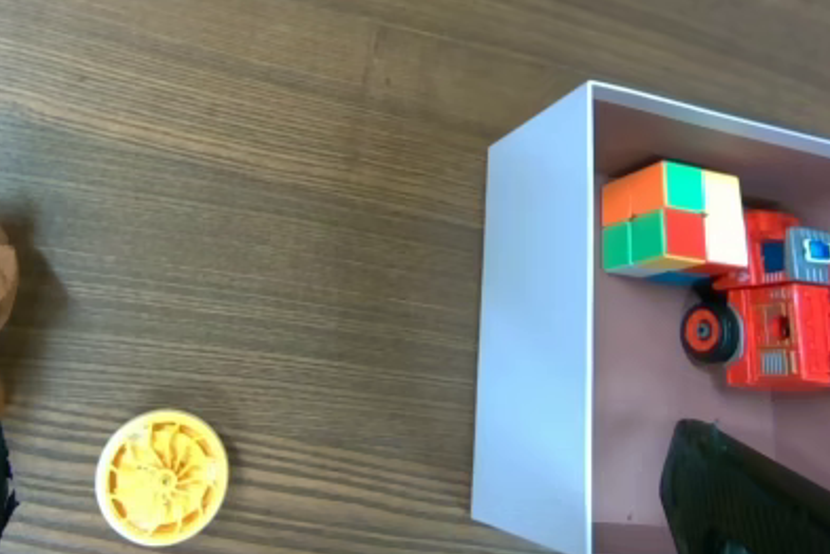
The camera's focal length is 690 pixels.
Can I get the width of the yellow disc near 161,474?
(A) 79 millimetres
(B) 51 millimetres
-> B
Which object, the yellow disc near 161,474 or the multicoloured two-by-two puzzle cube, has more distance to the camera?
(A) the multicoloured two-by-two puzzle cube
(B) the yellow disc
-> A
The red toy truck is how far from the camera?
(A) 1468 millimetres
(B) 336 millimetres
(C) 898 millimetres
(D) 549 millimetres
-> B
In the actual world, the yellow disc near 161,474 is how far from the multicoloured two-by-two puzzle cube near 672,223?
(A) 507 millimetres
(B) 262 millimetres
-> B
